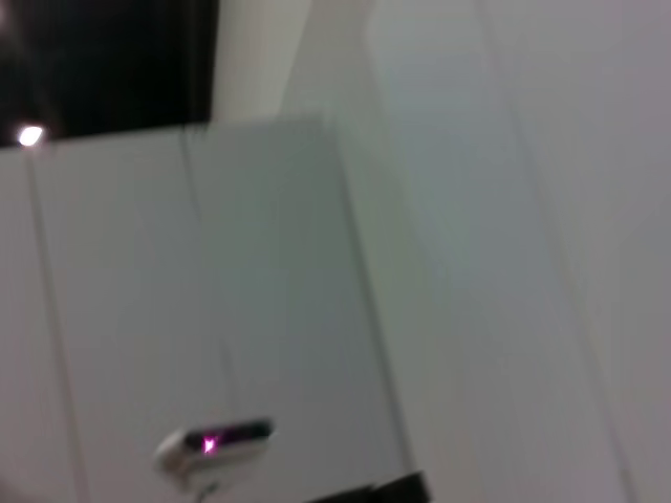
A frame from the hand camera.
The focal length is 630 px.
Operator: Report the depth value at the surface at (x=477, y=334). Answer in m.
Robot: 1.05
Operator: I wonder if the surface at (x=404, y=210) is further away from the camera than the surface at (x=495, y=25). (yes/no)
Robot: yes
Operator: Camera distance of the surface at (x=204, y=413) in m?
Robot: 1.54
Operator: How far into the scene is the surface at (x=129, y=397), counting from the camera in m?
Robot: 1.51
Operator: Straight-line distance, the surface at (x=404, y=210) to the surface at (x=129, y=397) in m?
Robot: 0.81
